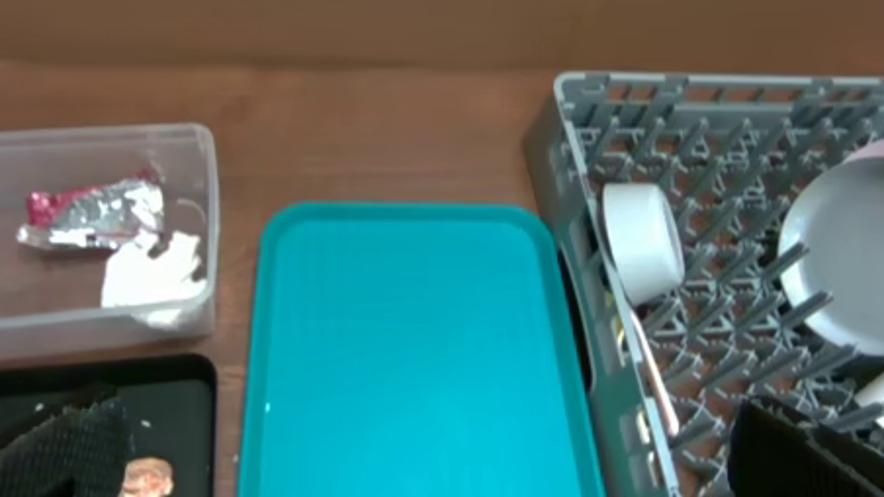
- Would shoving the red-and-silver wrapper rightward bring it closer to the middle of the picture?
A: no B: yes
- B
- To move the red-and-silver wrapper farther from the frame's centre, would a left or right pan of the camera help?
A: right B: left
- A
